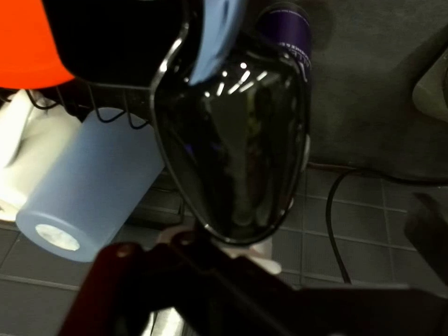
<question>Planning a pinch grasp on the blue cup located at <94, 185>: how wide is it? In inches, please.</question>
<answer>3</answer>
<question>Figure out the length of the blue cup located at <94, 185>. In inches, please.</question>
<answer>5</answer>
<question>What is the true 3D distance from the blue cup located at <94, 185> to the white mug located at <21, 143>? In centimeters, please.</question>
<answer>7</answer>
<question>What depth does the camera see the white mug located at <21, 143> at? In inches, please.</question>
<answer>11</answer>
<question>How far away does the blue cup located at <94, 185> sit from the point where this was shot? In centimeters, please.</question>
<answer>28</answer>
